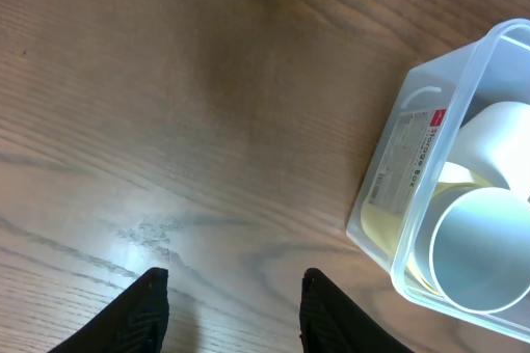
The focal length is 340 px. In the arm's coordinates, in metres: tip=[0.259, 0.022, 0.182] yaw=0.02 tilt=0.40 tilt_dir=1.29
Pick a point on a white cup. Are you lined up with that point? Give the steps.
White cup: pixel (479, 247)
Where the gripper would land: (199, 191)
Error right in the picture ≈ 0.179 m
Error up in the picture ≈ -0.026 m
Picture right, in the arm's axes = (cos(yaw), sin(yaw)) = (cos(0.02), sin(0.02)) = (1.000, 0.020)
Picture up, in the arm's axes = (-sin(yaw), cos(yaw)) = (-0.020, 1.000)
Move = error right × picture right + error up × picture up = 0.179 × (1.000, 0.020) + (-0.026) × (-0.020, 1.000) = (0.180, -0.022) m
Goal = tip + move = (0.259, 0.022) + (0.180, -0.022) = (0.439, 0.000) m
Distance to move = √(0.180² + (-0.022)²) = 0.181 m
Lined up (within 0.02 m)? 0.181 ≥ 0.02, so no
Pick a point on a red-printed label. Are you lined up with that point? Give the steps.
Red-printed label: pixel (438, 118)
Where the gripper would land: (199, 191)
Error right in the picture ≈ 0.146 m
Error up in the picture ≈ 0.057 m
Picture right, in the arm's axes = (cos(yaw), sin(yaw)) = (cos(0.02), sin(0.02)) = (1.000, 0.020)
Picture up, in the arm's axes = (-sin(yaw), cos(yaw)) = (-0.020, 1.000)
Move = error right × picture right + error up × picture up = 0.146 × (1.000, 0.020) + 0.057 × (-0.020, 1.000) = (0.145, 0.060) m
Goal = tip + move = (0.259, 0.022) + (0.145, 0.060) = (0.404, 0.082) m
Distance to move = √(0.145² + 0.060²) = 0.157 m
Lined up (within 0.02 m)? 0.157 ≥ 0.02, so no
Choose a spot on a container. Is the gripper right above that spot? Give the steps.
Container: pixel (502, 69)
Where the gripper would land: (199, 191)
Error right in the picture ≈ 0.206 m
Error up in the picture ≈ 0.094 m
Picture right, in the arm's axes = (cos(yaw), sin(yaw)) = (cos(0.02), sin(0.02)) = (1.000, 0.020)
Picture up, in the arm's axes = (-sin(yaw), cos(yaw)) = (-0.020, 1.000)
Move = error right × picture right + error up × picture up = 0.206 × (1.000, 0.020) + 0.094 × (-0.020, 1.000) = (0.204, 0.098) m
Goal = tip + move = (0.259, 0.022) + (0.204, 0.098) = (0.463, 0.120) m
Distance to move = √(0.204² + 0.098²) = 0.226 m
Lined up (within 0.02 m)? 0.226 ≥ 0.02, so no
